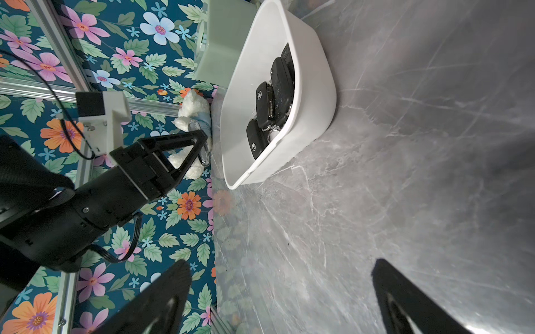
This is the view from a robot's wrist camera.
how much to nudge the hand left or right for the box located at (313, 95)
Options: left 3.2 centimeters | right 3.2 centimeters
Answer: right 3.2 centimeters
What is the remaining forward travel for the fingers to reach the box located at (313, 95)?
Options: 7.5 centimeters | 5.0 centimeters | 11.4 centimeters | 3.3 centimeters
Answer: 11.4 centimeters
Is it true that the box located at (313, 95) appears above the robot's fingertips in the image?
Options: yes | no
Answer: yes
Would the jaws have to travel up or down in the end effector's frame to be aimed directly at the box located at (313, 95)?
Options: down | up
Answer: up
